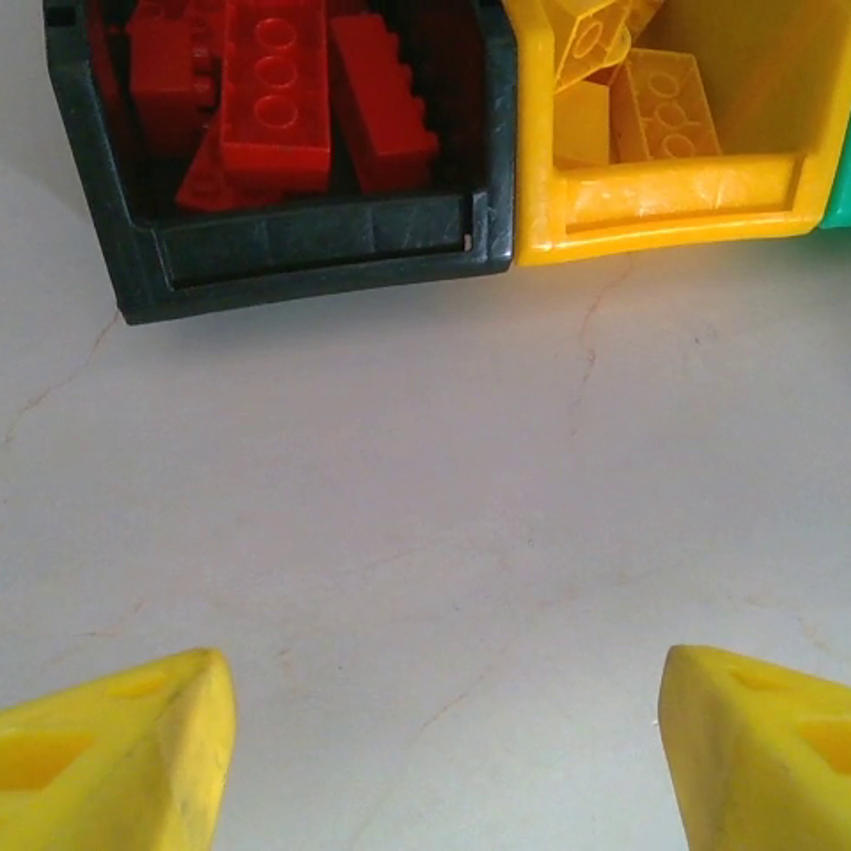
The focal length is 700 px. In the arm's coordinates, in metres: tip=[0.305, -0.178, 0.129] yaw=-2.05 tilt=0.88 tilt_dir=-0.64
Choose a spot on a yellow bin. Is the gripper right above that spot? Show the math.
Yellow bin: pixel (747, 172)
Going straight down, the gripper lands at: (371, 711)
Error right in the picture ≈ 0.119 m
Error up in the picture ≈ 0.168 m
Picture right, in the arm's axes = (cos(yaw), sin(yaw)) = (cos(-2.05), sin(-2.05)) = (-0.461, -0.887)
Picture up, in the arm's axes = (-sin(yaw), cos(yaw)) = (0.887, -0.461)
Move = error right · picture right + error up · picture up = 0.119 · (-0.461, -0.887) + 0.168 · (0.887, -0.461) = (0.094, -0.183) m
New position = tip + move = (0.305, -0.178) + (0.094, -0.183) = (0.399, -0.361) m
Distance to move = √(0.094² + (-0.183)²) = 0.206 m
Lined up (within 0.02 m)? 0.206 ≥ 0.02, so no
